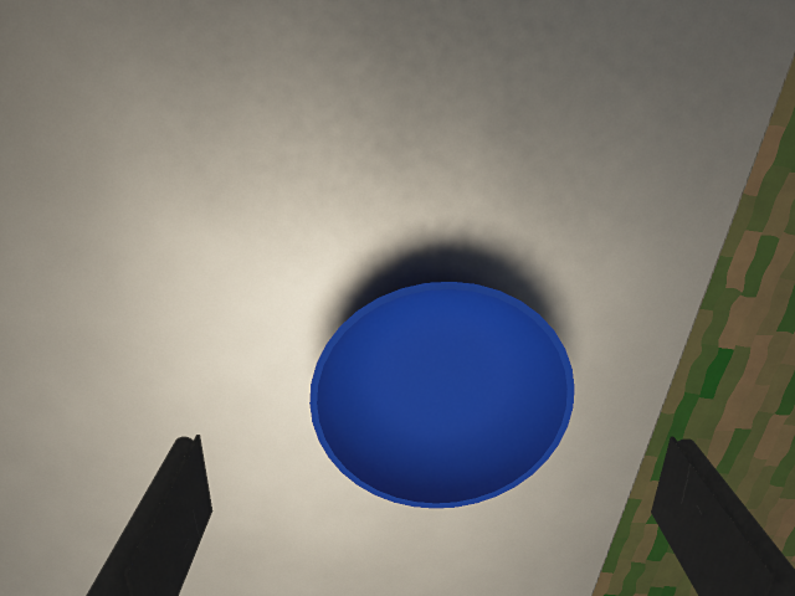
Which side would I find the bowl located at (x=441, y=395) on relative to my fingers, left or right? Right
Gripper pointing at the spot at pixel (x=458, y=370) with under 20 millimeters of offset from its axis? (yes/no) No
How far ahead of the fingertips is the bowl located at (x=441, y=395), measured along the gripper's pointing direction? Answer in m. 0.109 meters
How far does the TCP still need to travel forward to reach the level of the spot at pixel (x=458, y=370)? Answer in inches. 4.3 inches
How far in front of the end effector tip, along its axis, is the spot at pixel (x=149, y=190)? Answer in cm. 11.4 centimeters
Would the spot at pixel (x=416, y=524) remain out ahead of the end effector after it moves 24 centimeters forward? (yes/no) No
